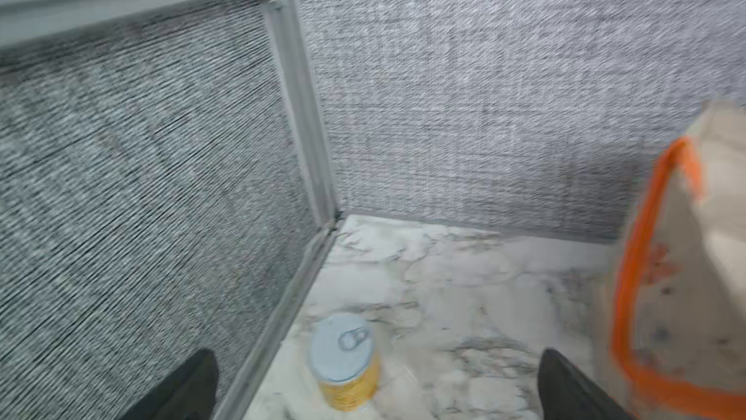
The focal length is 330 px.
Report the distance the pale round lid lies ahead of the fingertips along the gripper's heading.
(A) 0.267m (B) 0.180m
(B) 0.180m
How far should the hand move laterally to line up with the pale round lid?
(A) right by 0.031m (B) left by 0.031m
(B) left by 0.031m
